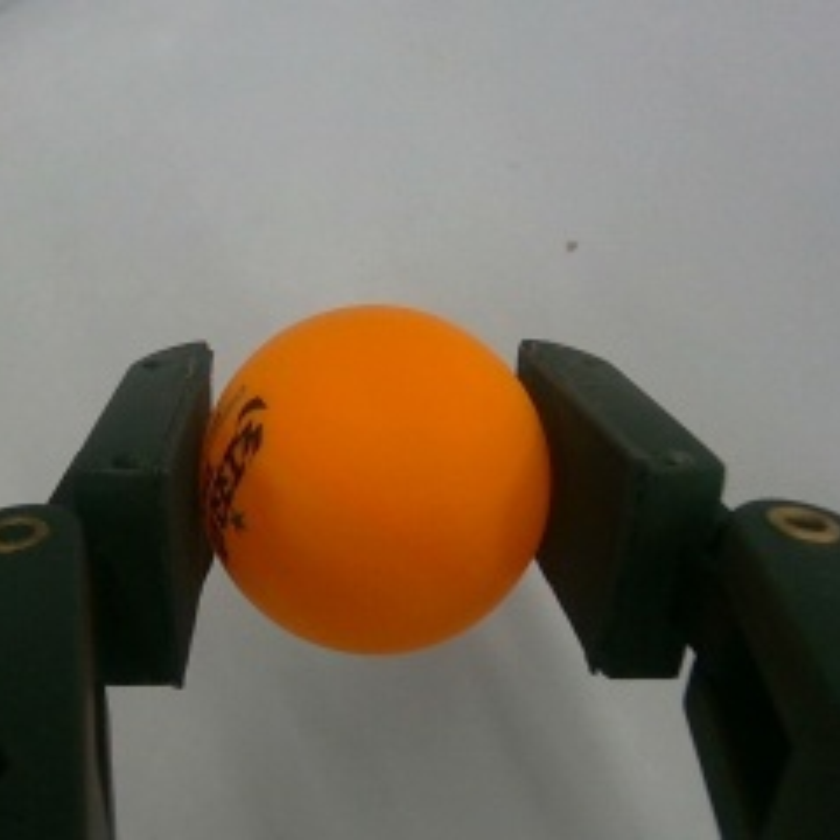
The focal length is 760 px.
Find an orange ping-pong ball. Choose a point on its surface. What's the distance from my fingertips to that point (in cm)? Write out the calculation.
Where the fingertips would meet: at (370, 463), depth ~ 11.2 cm
Orange ping-pong ball: at (376, 505), depth ~ 8.2 cm
Forward = object depth - fingertip depth = 8.2 - 11.2 = -3.0 cm
Right of the fingertips ~ -0.2 cm
Down from the fingertips ~ 0.3 cm
Distance = sqrt(forward**2 + right**2 + down**2) = sqrt((-3.0)**2 + (-0.2)**2 + 0.3**2) = 3.0 cm
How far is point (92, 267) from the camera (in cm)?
17.7
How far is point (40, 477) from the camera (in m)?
0.167
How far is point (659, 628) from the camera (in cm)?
8.1
